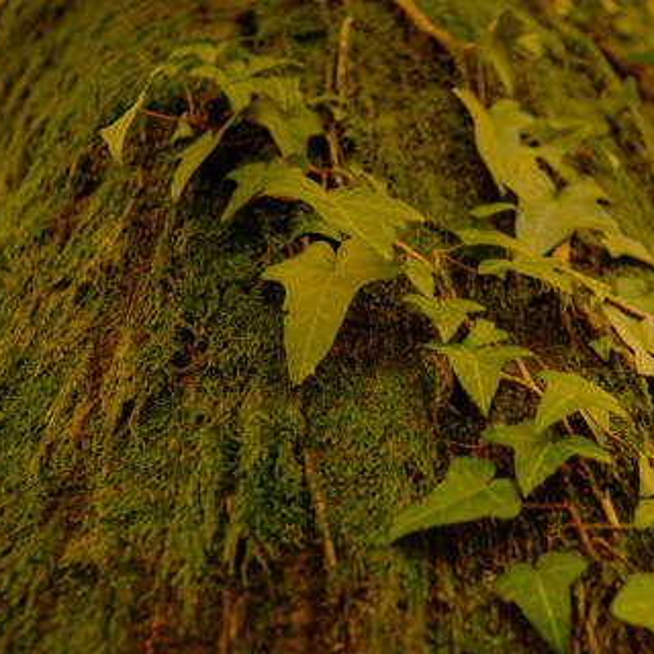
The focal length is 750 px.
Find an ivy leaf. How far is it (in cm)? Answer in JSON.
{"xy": [348, 209], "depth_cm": 26.8}
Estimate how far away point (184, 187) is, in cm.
30.8
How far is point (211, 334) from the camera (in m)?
0.270
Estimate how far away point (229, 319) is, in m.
0.274
